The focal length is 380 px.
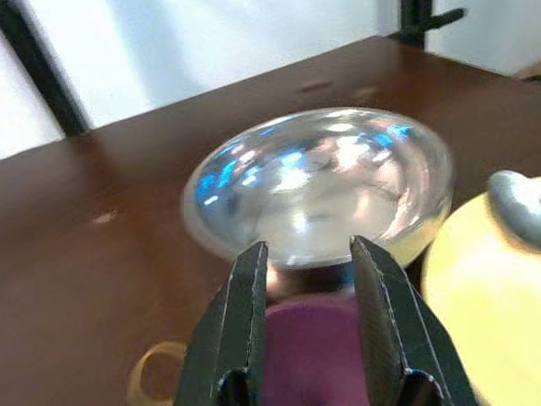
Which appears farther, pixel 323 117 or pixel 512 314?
pixel 323 117

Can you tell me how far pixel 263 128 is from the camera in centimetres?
30.6

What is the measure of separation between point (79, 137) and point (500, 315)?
23.37 inches

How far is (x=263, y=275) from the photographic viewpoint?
0.313ft

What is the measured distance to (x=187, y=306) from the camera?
0.282 m

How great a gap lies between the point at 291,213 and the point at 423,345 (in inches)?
8.82

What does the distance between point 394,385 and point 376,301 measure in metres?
0.019

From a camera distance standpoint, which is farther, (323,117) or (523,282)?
(323,117)

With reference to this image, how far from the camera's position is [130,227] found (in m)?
0.375

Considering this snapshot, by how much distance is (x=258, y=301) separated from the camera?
0.085 m

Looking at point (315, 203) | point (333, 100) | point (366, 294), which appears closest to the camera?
point (366, 294)

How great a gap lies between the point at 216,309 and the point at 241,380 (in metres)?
0.016

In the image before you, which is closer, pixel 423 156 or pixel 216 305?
pixel 216 305

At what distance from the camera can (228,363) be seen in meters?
0.068

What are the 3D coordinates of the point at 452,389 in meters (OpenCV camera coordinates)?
(0.030, 0.031, 0.063)

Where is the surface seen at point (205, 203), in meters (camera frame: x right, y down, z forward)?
(-0.046, 0.000, 0.270)

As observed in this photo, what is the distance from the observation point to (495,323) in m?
0.213

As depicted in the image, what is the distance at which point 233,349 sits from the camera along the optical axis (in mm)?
70

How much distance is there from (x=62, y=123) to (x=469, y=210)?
0.793 meters

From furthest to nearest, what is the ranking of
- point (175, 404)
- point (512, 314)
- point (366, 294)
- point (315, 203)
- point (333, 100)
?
point (333, 100)
point (315, 203)
point (512, 314)
point (366, 294)
point (175, 404)

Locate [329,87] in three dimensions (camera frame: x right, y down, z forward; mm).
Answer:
(85, -166, 545)

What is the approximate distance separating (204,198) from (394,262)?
196mm

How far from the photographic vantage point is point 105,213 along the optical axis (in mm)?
404
